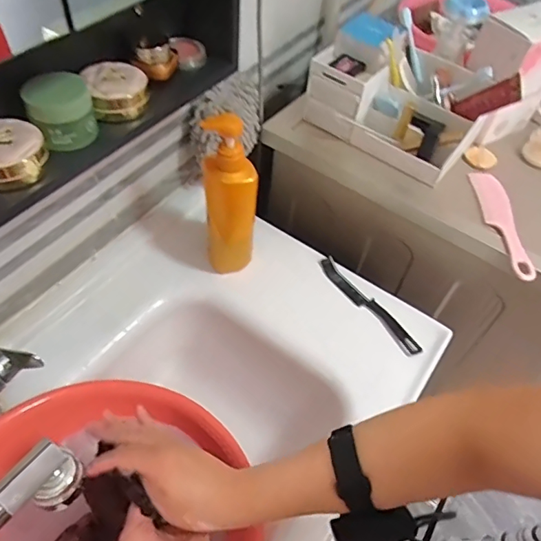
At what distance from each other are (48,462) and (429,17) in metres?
0.984

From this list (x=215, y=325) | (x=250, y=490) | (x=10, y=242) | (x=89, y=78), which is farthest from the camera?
(x=215, y=325)

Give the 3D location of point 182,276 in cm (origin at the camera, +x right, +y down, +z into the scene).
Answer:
(-14.4, 1.0, 79.5)

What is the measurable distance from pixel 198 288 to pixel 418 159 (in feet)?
1.314

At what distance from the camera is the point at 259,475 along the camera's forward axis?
1.355ft

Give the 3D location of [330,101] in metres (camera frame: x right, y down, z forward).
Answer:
(0.095, -0.271, 0.779)

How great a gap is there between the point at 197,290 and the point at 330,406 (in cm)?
27.4

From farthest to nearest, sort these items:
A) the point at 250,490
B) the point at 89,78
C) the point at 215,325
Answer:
1. the point at 215,325
2. the point at 89,78
3. the point at 250,490

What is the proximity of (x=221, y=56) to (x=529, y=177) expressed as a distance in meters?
0.551

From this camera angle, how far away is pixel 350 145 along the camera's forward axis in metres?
0.808

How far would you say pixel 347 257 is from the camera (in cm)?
91.6

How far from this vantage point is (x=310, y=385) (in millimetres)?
710

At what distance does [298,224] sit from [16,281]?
0.497 meters

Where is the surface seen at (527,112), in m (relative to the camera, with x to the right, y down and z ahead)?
(0.431, -0.265, 0.815)

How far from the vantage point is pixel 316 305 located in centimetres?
77.3

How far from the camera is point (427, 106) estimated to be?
2.559ft

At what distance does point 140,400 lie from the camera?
0.679 m

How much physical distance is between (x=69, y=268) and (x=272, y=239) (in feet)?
1.065

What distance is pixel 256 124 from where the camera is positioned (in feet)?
2.671

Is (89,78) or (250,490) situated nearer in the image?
(250,490)

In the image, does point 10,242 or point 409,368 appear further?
point 409,368

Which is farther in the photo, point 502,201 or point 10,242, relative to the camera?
point 502,201

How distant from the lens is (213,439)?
2.167 ft
